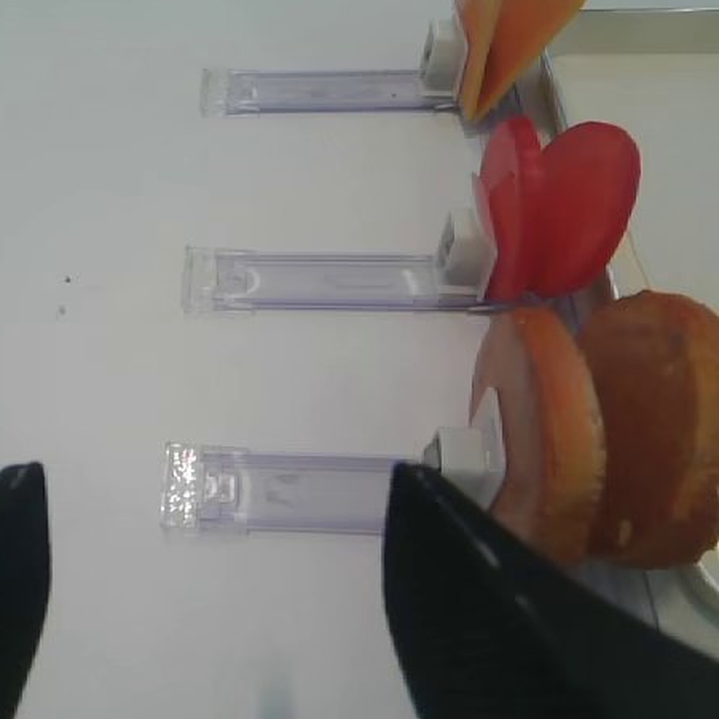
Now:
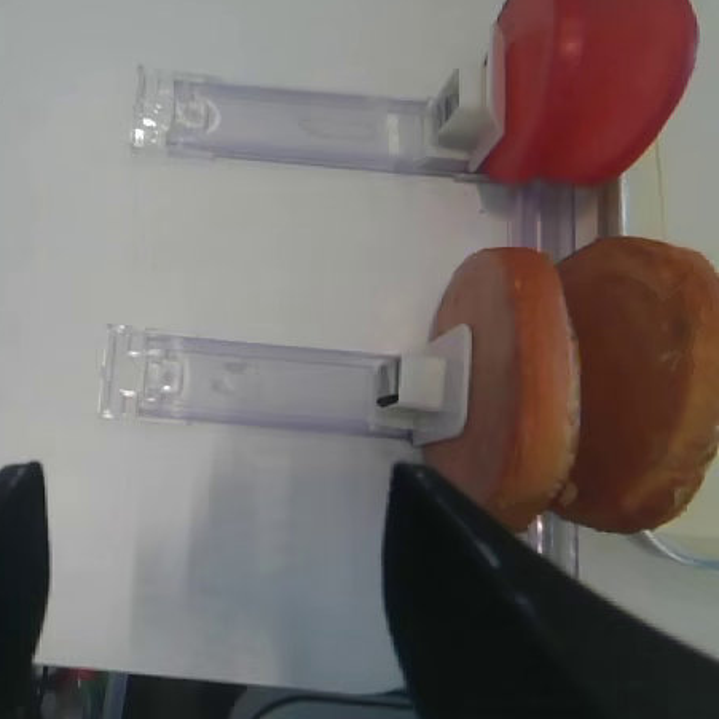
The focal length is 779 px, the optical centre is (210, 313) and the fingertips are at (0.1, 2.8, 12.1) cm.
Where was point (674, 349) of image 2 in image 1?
[676, 359]
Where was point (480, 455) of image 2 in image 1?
[522, 500]
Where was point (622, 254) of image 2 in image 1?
[617, 311]
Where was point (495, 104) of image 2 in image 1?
[484, 230]
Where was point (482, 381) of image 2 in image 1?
[513, 433]
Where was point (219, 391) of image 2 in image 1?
[274, 501]
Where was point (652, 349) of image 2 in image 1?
[658, 369]
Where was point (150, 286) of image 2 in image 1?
[204, 411]
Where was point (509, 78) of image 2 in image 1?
[494, 215]
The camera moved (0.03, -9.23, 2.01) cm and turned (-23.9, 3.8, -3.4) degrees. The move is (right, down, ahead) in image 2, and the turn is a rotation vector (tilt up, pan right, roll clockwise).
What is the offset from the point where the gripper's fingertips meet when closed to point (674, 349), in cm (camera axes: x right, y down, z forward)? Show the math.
In image 1: (676, 359)
Lens distortion: small
Without the rotation = (676, 359) rotated by (23.9, -3.8, 3.4) degrees = (638, 54)
Shift in y = 54 - 349 = -295 px
Pixels from centre = 54 - 313 = -259 px
Depth = (focal length * move down - pixels from centre * move ahead) / shift = (779 * (-9.23) - (-259) * 2.01) / (-295) = (-7190.17 - (-520.59)) / (-295) = -6669.58 / (-295) = 22.6 cm
Right of the camera ~ 13.3 cm
Down from the camera ~ 1.0 cm
From the fingertips = (right, down, depth) - fingertips = (13.3, 1.0, 22.6) - (0.1, 2.8, 12.1) = (13.2, -1.8, 10.5) cm
Would closing now pinch that exact spot? no
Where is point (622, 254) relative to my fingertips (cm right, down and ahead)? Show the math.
In image 1: (617, 311)
Lens distortion: small
Without the rotation = (617, 311) rotated by (23.9, -3.8, 3.4) degrees = (594, -3)
Shift in y = -3 - 254 = -257 px
Pixels from centre = -3 - 313 = -316 px
Depth = (focal length * move down - pixels from centre * move ahead) / shift = (779 * (-9.23) - (-316) * 2.01) / (-257) = (-7190.17 - (-635.16)) / (-257) = -6555.01 / (-257) = 25.5 cm
Right of the camera ~ 13.3 cm
Down from the camera ~ -1.9 cm
From the fingertips = (right, down, depth) - fingertips = (13.3, -1.9, 25.5) - (0.1, 2.8, 12.1) = (13.2, -4.7, 13.4) cm
Would closing now pinch that exact spot? no
